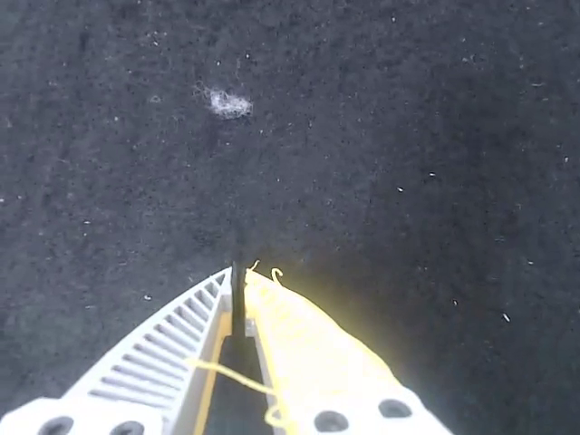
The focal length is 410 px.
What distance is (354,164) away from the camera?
0.461 feet

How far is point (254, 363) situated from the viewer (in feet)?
0.414

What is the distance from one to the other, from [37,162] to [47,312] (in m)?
0.049

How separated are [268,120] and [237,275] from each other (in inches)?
2.10

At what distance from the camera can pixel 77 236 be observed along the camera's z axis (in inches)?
5.32

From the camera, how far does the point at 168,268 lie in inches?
5.35

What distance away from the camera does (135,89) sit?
0.139 m

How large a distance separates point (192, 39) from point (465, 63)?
0.095 metres

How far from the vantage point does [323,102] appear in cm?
14.2

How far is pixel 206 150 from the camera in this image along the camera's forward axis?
0.455 ft

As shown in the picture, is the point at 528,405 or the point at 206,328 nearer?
the point at 206,328

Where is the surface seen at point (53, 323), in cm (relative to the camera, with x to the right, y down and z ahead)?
(-7.3, 3.6, 13.3)

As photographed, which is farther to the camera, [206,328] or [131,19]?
[131,19]

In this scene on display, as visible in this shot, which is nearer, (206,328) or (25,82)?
(206,328)

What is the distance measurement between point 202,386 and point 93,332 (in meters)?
0.060

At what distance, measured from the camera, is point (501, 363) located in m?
0.139

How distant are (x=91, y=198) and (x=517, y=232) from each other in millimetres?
144

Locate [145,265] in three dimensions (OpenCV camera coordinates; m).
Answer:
(-0.044, 0.017, 0.135)

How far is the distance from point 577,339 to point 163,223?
5.71 inches

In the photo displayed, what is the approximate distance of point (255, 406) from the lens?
127 mm

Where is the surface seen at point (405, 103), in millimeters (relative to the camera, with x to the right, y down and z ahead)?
(43, -38, 143)
